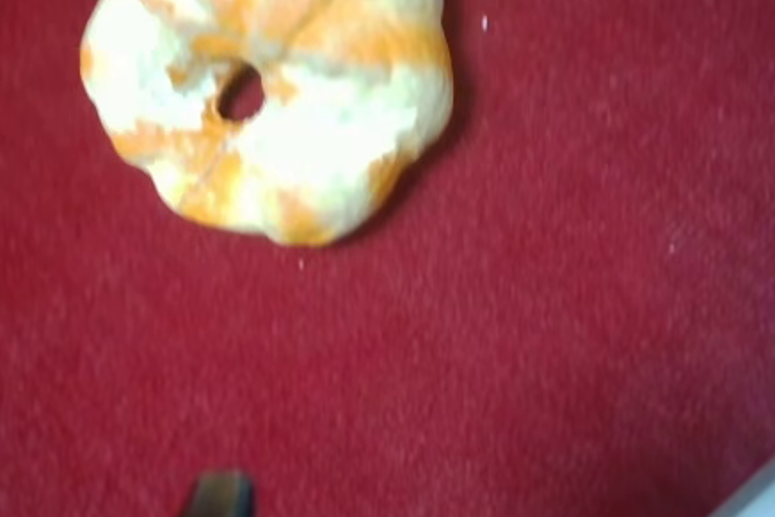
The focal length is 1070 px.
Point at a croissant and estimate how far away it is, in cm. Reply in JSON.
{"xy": [269, 57], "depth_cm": 30.1}
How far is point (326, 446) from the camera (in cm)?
31.0
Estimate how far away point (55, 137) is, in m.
0.330
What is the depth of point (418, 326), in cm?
31.6
